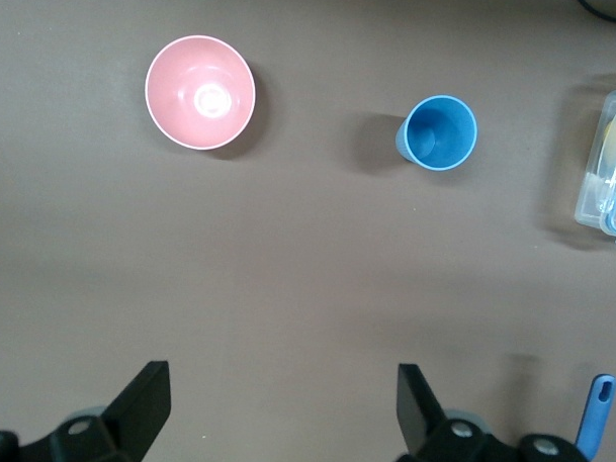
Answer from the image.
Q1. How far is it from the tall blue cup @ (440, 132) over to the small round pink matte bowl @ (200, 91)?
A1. The direct distance between the tall blue cup @ (440, 132) and the small round pink matte bowl @ (200, 91) works out to 32.6 centimetres.

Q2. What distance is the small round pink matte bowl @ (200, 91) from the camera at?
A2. The small round pink matte bowl @ (200, 91) appears at a camera distance of 52.2 centimetres.

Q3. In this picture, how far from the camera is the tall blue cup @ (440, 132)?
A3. From where the picture was taken, the tall blue cup @ (440, 132) is about 52.4 centimetres away.

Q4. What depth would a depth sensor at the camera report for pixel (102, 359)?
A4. The distance between the camera and pixel (102, 359) comes out to 59.1 centimetres.

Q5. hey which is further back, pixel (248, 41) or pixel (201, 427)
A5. Between pixel (248, 41) and pixel (201, 427), the object deeper in the scene is pixel (201, 427).

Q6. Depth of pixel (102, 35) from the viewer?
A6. Pixel (102, 35) has a depth from the camera of 52.1 centimetres.

